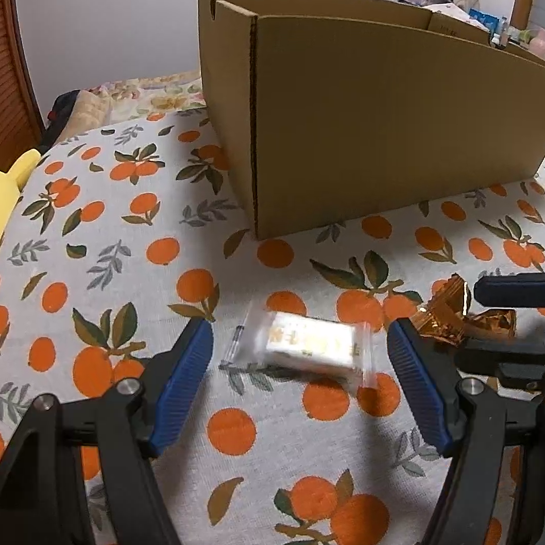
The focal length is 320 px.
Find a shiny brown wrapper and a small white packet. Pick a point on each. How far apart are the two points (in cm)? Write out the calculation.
Shiny brown wrapper: pixel (442, 317), depth ≈ 13.8 cm
Small white packet: pixel (268, 338), depth ≈ 13.1 cm
Gap across the image ≈ 8.2 cm
Depth gap = 13.8 − 13.1 = 0.7 cm
Straight-line distance = √(gap across the image² + depth gap²) = √(8.2² + 0.7²) = 8.2 cm
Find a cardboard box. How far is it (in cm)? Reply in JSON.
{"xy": [348, 105], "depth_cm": 13.4}
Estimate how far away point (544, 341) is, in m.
0.146
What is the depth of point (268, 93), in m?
0.117
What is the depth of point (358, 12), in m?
0.302
